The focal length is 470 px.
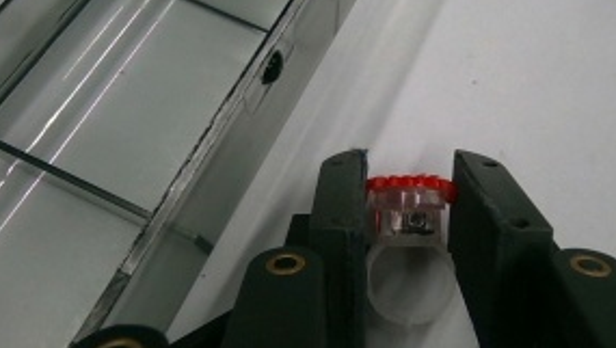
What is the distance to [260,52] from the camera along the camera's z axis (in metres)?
0.077

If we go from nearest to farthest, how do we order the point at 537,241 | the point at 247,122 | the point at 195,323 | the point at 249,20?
the point at 537,241 < the point at 247,122 < the point at 195,323 < the point at 249,20

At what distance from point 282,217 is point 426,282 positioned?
38 mm

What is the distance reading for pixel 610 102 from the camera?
0.402 ft

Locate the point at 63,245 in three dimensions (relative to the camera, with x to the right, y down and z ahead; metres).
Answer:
(-0.054, 0.016, 0.113)

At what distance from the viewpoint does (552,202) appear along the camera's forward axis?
11.4cm

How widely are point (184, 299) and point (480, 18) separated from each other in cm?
11.0

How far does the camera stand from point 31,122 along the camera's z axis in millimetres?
122

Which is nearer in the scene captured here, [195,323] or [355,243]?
[355,243]

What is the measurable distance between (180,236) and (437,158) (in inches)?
2.65

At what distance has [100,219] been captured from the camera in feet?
0.376

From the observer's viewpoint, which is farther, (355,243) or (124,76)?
(124,76)

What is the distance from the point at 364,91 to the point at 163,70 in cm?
5.3

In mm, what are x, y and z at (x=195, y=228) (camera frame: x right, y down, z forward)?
(-20, 10, 89)

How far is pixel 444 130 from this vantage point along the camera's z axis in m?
0.121

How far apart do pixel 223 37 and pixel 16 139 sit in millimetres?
55

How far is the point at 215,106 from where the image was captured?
0.405 ft

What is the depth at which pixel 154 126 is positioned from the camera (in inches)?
4.80

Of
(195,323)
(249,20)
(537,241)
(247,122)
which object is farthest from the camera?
(249,20)

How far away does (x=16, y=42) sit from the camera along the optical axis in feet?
0.428

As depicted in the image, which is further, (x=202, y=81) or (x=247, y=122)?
(x=202, y=81)

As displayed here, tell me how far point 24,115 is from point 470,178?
106 millimetres

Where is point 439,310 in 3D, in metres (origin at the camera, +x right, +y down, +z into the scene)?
(0.028, 0.029, 0.098)
